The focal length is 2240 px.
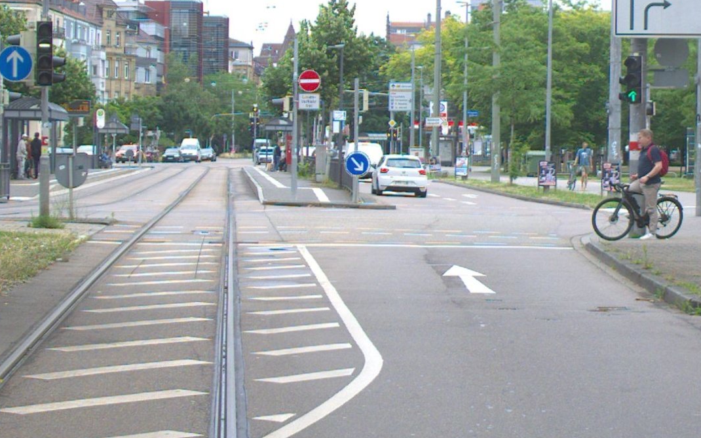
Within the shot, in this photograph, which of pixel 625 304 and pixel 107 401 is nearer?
pixel 107 401

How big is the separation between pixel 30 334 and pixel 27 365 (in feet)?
7.01

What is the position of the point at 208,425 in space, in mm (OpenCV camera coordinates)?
(-761, 1095, 12041)

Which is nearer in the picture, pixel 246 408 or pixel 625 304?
pixel 246 408

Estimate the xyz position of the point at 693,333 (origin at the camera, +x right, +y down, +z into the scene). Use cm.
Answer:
(277, 92, 1815)

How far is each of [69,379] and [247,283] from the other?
9.53 m

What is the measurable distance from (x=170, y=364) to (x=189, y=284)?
27.3 feet

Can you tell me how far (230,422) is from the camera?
12336 millimetres

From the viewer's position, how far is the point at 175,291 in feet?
73.2

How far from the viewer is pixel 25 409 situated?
12662 mm

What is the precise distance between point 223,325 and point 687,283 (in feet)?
20.7

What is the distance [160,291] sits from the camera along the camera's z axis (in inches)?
878

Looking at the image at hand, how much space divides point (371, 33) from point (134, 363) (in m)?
60.4

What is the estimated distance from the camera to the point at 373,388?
1390 centimetres

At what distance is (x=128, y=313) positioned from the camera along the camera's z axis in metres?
19.6

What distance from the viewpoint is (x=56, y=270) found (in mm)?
24759

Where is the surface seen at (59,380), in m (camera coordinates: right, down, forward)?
(-1.83, 1.01, 14.16)

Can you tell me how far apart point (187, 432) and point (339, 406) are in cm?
129

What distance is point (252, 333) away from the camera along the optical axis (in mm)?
17768

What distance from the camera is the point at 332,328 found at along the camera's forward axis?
59.2 feet
